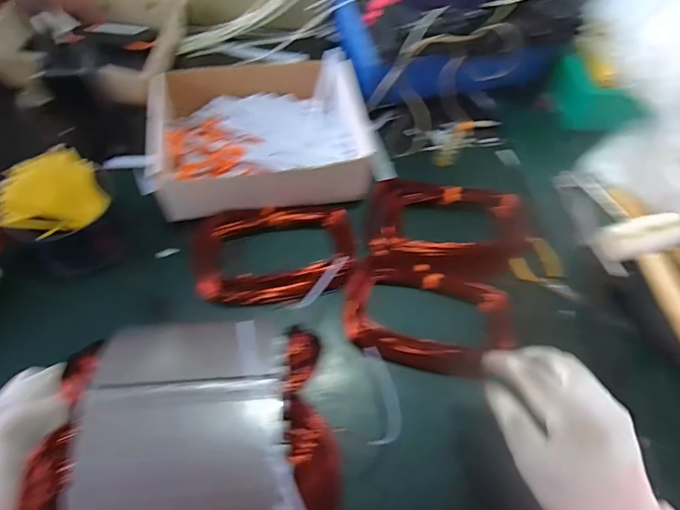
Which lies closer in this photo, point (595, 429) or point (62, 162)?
point (595, 429)

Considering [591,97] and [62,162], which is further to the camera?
[591,97]

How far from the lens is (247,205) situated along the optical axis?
0.53m

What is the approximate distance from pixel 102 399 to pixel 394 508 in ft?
1.04

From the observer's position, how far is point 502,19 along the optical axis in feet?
1.78

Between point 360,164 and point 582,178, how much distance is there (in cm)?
31.2

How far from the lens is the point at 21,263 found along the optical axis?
43.7cm

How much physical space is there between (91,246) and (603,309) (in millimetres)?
569

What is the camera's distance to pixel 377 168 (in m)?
0.56

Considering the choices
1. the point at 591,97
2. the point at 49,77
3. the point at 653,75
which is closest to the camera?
the point at 49,77

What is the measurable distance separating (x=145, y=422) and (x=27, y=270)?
0.32 metres

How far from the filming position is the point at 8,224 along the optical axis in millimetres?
410

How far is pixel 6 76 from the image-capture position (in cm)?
61.7

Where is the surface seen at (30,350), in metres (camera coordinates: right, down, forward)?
(-0.335, 0.103, 0.451)

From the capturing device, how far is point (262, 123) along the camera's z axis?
558 mm

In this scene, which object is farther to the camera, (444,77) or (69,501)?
(444,77)

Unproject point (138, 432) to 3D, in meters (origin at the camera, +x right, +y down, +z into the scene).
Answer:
(-0.106, 0.093, 0.220)

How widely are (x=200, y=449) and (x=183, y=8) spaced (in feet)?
2.09

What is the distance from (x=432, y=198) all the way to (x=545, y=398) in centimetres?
29.1

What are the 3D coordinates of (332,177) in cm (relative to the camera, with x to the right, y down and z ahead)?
(-1.0, -9.6, 53.5)

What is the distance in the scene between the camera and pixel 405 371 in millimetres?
447

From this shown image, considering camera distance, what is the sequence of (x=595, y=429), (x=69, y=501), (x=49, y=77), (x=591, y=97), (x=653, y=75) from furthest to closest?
(x=591, y=97) → (x=653, y=75) → (x=49, y=77) → (x=595, y=429) → (x=69, y=501)

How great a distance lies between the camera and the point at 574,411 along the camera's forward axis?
302mm
